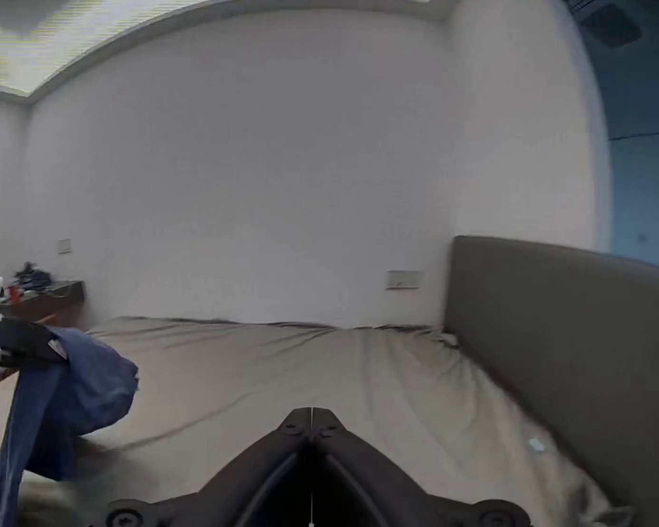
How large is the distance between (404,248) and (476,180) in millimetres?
557

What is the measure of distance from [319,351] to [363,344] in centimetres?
21.4

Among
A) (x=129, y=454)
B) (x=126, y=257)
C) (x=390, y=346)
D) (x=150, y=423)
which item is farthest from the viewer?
(x=126, y=257)

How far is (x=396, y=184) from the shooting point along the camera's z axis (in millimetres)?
1309

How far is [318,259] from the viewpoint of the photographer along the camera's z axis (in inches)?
52.96

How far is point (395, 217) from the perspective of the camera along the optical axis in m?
1.33

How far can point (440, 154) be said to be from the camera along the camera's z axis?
4.232 feet

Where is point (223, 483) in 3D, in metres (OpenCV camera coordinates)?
(-0.028, 0.059, 0.052)

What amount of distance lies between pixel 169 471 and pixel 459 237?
1.44 meters

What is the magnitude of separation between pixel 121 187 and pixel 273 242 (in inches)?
39.61

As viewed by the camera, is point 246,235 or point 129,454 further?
point 246,235

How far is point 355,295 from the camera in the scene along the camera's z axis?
4.512ft

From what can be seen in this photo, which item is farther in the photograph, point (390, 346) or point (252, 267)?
point (252, 267)

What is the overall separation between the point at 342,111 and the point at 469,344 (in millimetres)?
1260

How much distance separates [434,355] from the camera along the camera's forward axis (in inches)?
41.33

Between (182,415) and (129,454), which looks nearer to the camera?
(129,454)

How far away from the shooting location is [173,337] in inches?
43.49

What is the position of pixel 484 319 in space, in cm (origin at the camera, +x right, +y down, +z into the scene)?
(62.8, 20.7, 96.5)

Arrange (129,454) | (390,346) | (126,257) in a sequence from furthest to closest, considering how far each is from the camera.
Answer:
(126,257)
(390,346)
(129,454)

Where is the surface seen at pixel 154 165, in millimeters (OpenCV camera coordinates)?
(-953, -579, 1245)

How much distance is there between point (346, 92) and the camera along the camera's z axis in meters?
1.24

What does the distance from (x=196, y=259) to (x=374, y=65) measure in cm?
141.8

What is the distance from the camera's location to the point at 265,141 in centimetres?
126.1
